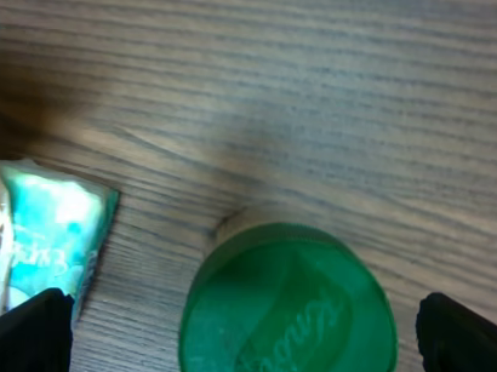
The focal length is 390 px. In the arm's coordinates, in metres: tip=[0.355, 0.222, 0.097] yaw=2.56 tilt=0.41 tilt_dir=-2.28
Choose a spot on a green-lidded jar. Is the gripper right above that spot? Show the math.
Green-lidded jar: pixel (289, 326)
Spot straight below the gripper: (251, 292)
Error right in the picture ≈ 0.011 m
Error up in the picture ≈ -0.010 m
Picture right, in the arm's axes = (cos(yaw), sin(yaw)) = (cos(2.56), sin(2.56)) = (-0.836, 0.549)
Picture up, in the arm's axes = (-sin(yaw), cos(yaw)) = (-0.549, -0.836)
Move = error right · picture right + error up · picture up = 0.011 · (-0.836, 0.549) + (-0.010) · (-0.549, -0.836) = (-0.004, 0.014) m
Goal = tip + move = (0.355, 0.222) + (-0.004, 0.014) = (0.351, 0.236) m
Length of the move = √((-0.004)² + 0.014²) = 0.015 m
Lined up (within 0.02 m)? 0.015 < 0.02, so yes
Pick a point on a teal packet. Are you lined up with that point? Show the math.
Teal packet: pixel (62, 205)
Spot straight below the gripper: (251, 292)
Error right in the picture ≈ -0.078 m
Error up in the picture ≈ 0.017 m
Picture right, in the arm's axes = (cos(yaw), sin(yaw)) = (cos(2.56), sin(2.56)) = (-0.836, 0.549)
Picture up, in the arm's axes = (-sin(yaw), cos(yaw)) = (-0.549, -0.836)
Move = error right · picture right + error up · picture up = -0.078 · (-0.836, 0.549) + 0.017 · (-0.549, -0.836) = (0.056, -0.057) m
Goal = tip + move = (0.355, 0.222) + (0.056, -0.057) = (0.411, 0.165) m
Length of the move = √(0.056² + (-0.057)²) = 0.080 m
Lined up (within 0.02 m)? 0.080 ≥ 0.02, so no
